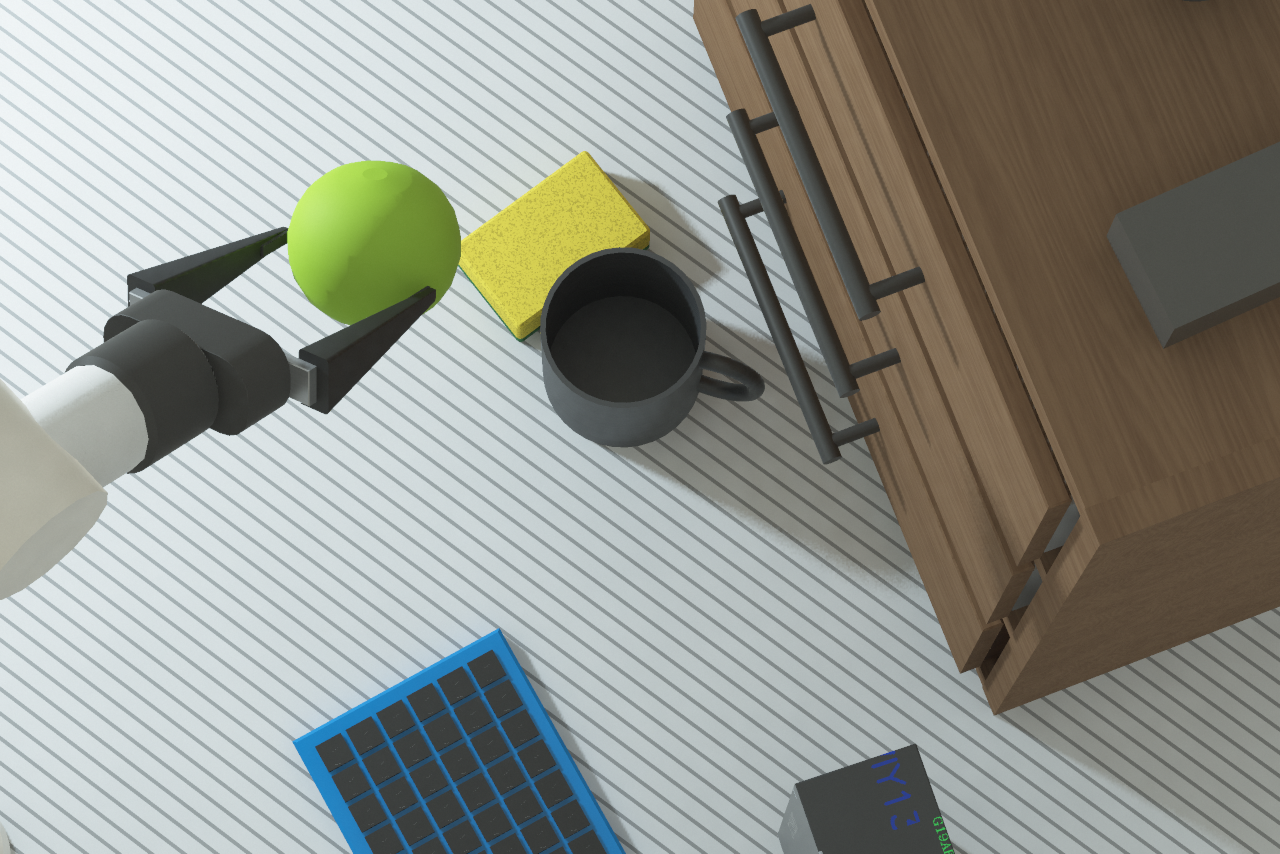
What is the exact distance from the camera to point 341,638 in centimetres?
214.3

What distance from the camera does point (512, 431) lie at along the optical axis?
2171 millimetres

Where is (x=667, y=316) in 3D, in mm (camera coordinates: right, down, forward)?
(16, -63, 2183)

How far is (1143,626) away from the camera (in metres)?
2.007

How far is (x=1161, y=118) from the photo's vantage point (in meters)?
1.723

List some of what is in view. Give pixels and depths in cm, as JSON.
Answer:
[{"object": "sponge", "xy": [547, 240], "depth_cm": 216.4}]

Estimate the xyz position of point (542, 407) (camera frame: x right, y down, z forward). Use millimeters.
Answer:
(-55, -11, 2174)

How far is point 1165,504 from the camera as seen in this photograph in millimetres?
1682

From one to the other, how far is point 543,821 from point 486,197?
0.362 m

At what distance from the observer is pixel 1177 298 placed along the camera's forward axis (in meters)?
1.668

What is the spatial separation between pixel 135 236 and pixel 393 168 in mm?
422

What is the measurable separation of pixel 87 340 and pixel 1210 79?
2.411 feet

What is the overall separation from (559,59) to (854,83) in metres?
0.464

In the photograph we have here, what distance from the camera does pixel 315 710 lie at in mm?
2133

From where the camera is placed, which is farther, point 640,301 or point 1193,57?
point 640,301

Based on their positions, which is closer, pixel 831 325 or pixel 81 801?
pixel 831 325

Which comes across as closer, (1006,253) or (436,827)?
(1006,253)

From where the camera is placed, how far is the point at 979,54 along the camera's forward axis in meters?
1.729
